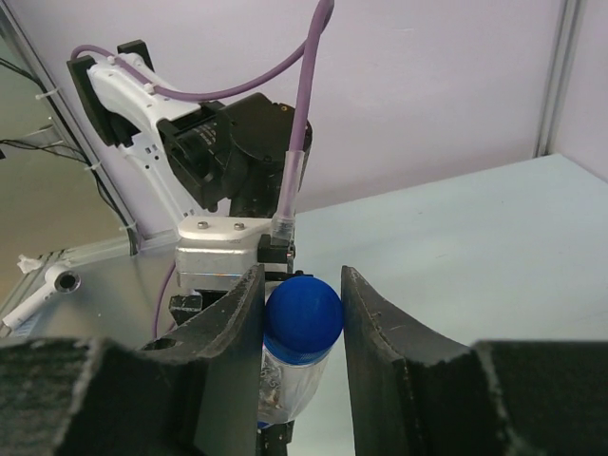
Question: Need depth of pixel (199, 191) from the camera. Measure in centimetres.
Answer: 29 cm

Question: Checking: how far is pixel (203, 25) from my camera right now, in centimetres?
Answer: 68 cm

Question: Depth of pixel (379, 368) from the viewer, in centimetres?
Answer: 3 cm

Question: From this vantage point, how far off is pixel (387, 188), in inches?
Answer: 37 in

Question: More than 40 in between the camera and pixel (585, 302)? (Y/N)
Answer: N

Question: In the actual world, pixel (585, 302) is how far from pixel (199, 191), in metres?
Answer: 0.58 m

